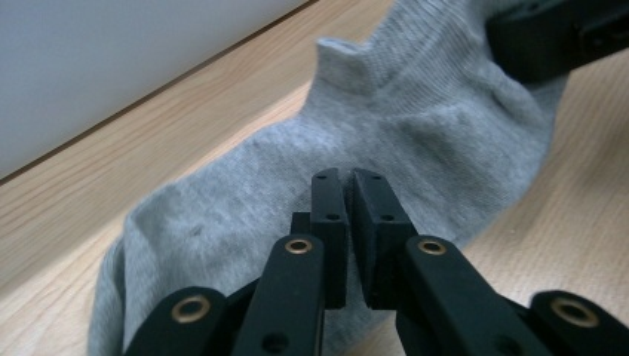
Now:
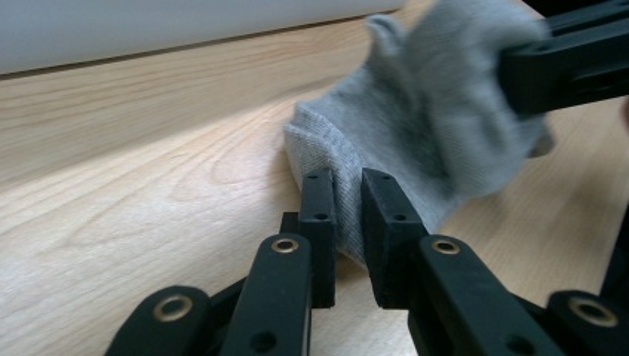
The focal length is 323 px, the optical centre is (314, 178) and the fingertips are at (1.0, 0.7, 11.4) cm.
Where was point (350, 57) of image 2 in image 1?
[275, 76]
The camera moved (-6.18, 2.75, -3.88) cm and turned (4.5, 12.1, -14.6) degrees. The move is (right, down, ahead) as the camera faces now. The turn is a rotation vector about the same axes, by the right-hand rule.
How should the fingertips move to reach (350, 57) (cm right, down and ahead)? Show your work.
In image 1: (275, 76)
Lens distortion: small
With the camera's turn undone = (275, 76) rotated by (-4.5, -12.1, 14.6) degrees = (230, 84)
Parallax in x = 230 − 350 = -120 px
Pixels from centre = 230 − 314 = -84 px
Depth = (focal length × move right − pixels from centre × move ahead) / parallax = (323 × (-6.18) − (-84) × (-3.88)) / (-120) = (-1996.14 − 325.92) / (-120) = -2322.06 / (-120) = 19.4 cm
Right of the camera = (x − centre x) × depth / focal length = (350 − 314) × 19.4 / 323 = 2.2 cm
Down from the camera = (y − centre y) × depth / focal length = (57 − 178) × 19.4 / 323 = -7.3 cm
Offset = (right, down, depth) − fingertips = (2.2, -7.3, 19.4) − (1.0, 0.7, 11.4) = (1.2, -8.0, 8.0) cm
Between the fingers? no
